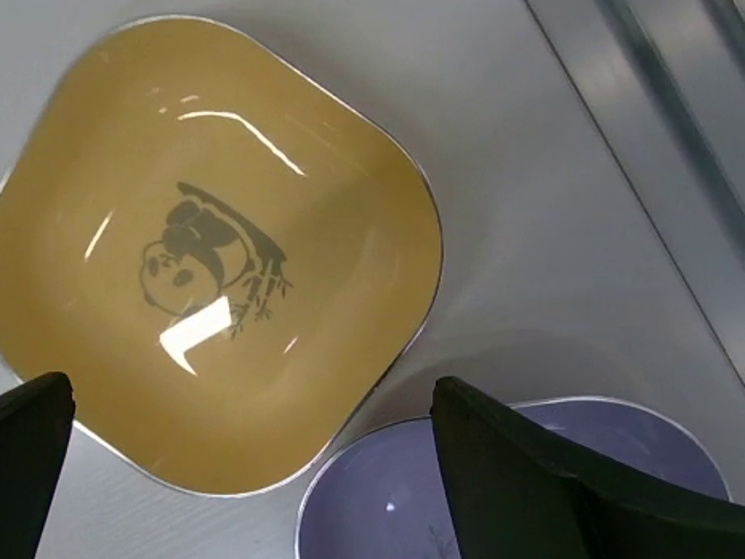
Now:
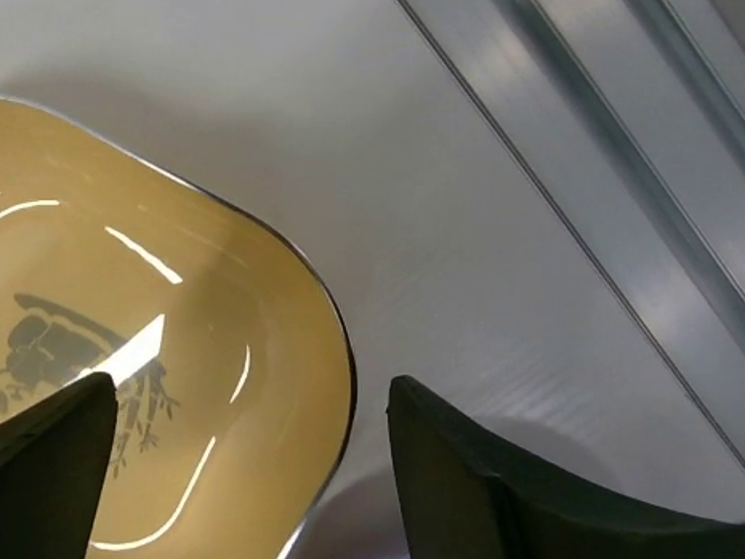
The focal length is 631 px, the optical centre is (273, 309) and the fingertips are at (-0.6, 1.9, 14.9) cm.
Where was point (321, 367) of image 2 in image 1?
[414, 271]
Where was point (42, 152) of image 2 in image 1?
[231, 70]
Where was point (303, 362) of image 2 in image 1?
[401, 263]
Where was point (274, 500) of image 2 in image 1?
[359, 365]
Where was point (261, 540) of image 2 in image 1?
[345, 393]
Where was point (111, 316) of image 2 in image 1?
[251, 210]
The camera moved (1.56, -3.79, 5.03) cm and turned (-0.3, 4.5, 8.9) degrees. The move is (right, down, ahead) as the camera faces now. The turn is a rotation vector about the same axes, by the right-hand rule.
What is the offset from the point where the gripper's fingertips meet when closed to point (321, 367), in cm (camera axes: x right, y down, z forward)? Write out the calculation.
Match in image 1: (414, 271)
Lens distortion: small
With the camera's turn undone = (414, 271) rotated by (0.3, -4.5, -8.9) degrees = (355, 251)
Disparity in y = 251 - 367 = -116 px
Pixels from centre = 251 - 309 = -58 px
Depth = (focal length · move down - pixels from centre · move ahead) / disparity = (631 · (-3.79) - (-58) · 5.03) / (-116) = (-2391.49 - (-291.74)) / (-116) = -2099.75 / (-116) = 18.1 cm
Right of the camera = (x - centre x) · depth / focal length = (321 - 273) · 18.1 / 631 = 1.4 cm
Down from the camera = (y - centre y) · depth / focal length = (367 - 309) · 18.1 / 631 = 1.7 cm
Offset = (right, down, depth) - fingertips = (1.4, 1.7, 18.1) - (-0.6, 1.9, 14.9) = (2.0, -0.2, 3.2) cm
Between the fingers? no
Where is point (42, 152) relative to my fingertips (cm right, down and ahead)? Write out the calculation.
Match in image 1: (231, 70)
Lens distortion: small
With the camera's turn undone = (231, 70) rotated by (0.3, -4.5, -8.9) degrees = (144, 77)
Disparity in x = 144 - 42 = 102 px
Pixels from centre = 144 - 273 = -129 px
Depth = (focal length · move right - pixels from centre · move ahead) / disparity = (631 · 1.56 - (-129) · 5.03) / 102 = (984.36 - (-648.87)) / 102 = 1633.23 / 102 = 16.0 cm
Right of the camera = (x - centre x) · depth / focal length = (42 - 273) · 16.0 / 631 = -5.9 cm
Down from the camera = (y - centre y) · depth / focal length = (152 - 309) · 16.0 / 631 = -4.0 cm
Offset = (right, down, depth) - fingertips = (-5.9, -4.0, 16.0) - (-0.6, 1.9, 14.9) = (-5.3, -5.9, 1.1) cm
Between the fingers? no
